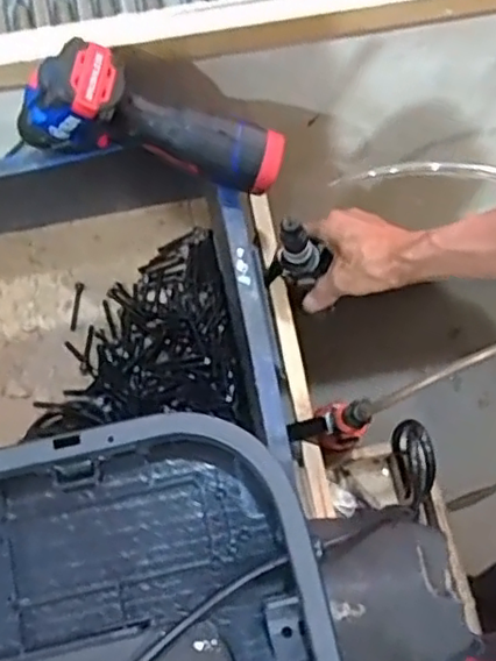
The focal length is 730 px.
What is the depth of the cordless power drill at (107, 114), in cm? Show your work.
Edges: (22, 94), (285, 139)
Real span ≈ 22.1 cm
Apparent span = √((285 − 22)² + (139 − 94)²) = 267 px
Distance = focal length × real span ÷ apparent span = 730 × 22.1 ÷ 267 = 60.4 cm
